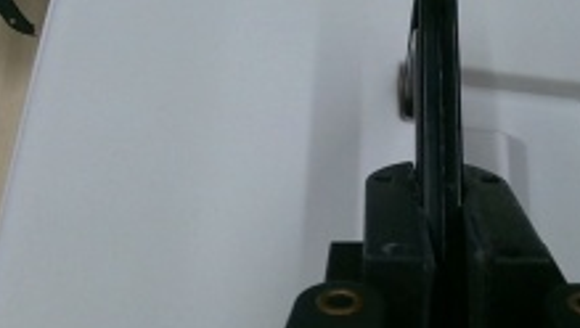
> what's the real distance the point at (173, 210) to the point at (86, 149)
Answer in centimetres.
about 2.4 centimetres
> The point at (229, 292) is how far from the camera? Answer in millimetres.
about 122 millimetres
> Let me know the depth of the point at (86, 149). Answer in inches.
about 5.4 inches
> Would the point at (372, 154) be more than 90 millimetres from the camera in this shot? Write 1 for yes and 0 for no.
1
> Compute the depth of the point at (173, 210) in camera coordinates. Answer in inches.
about 5.2 inches
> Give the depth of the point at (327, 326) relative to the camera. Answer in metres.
about 0.065 metres
